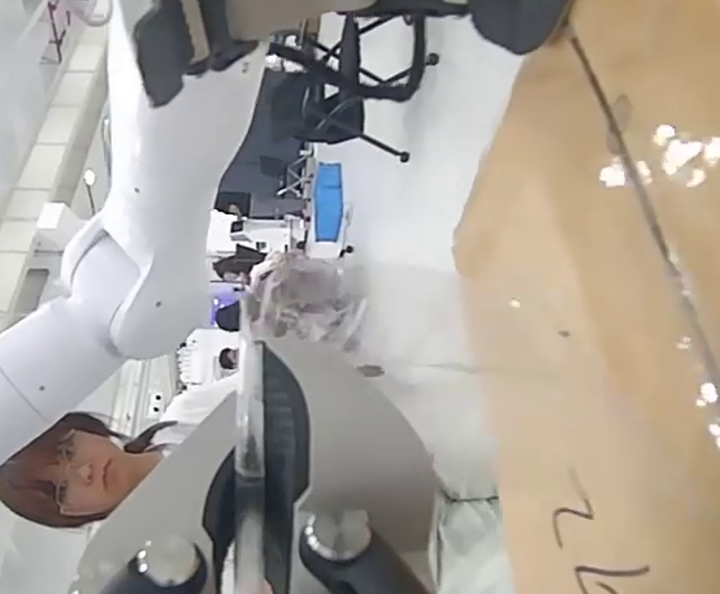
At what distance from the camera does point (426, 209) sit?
3000 mm

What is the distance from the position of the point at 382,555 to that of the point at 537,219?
14.6cm

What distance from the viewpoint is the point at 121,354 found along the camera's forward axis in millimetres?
499

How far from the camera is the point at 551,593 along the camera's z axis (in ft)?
0.572

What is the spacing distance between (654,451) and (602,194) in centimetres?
6.4

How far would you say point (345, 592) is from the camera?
2.91 inches

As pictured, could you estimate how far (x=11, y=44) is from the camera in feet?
18.924

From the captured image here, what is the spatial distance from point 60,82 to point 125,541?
7.139 meters

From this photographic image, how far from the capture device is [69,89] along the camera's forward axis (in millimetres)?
6141

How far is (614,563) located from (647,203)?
0.081 meters

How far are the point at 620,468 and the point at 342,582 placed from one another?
0.094 metres

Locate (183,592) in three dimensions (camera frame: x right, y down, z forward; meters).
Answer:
(-0.023, 0.038, 0.074)

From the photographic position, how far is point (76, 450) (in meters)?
0.953

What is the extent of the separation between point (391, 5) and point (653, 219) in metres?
0.127

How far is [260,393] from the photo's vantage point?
10.4 cm

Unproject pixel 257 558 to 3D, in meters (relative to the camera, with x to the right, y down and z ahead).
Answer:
(-0.017, 0.044, 0.099)

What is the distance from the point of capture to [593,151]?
170 mm

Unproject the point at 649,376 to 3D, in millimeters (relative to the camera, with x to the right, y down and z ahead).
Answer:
(60, 17, 137)
